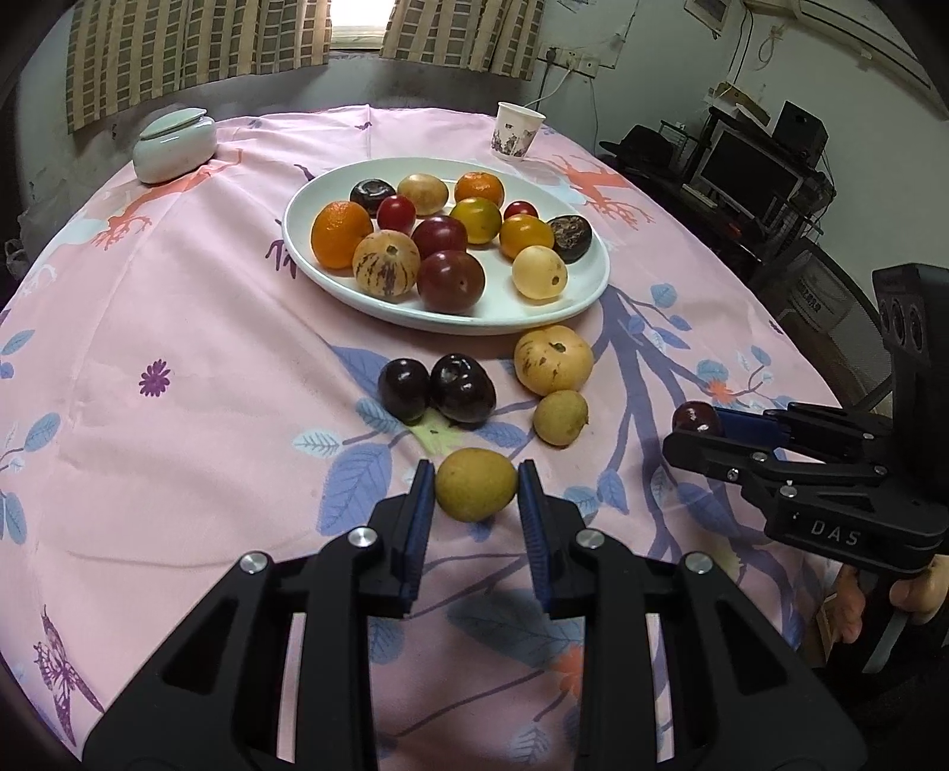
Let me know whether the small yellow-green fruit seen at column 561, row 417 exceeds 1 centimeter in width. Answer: Yes.
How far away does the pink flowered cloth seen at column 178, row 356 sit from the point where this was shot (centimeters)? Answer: Around 17 centimeters.
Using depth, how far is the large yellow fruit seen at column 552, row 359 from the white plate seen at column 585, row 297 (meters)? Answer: Around 0.07 meters.
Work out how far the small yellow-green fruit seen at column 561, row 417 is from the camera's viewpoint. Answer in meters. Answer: Around 0.17 meters.
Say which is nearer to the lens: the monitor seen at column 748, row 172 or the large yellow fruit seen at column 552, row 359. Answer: The large yellow fruit.
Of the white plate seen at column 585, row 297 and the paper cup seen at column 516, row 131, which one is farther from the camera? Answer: The paper cup.
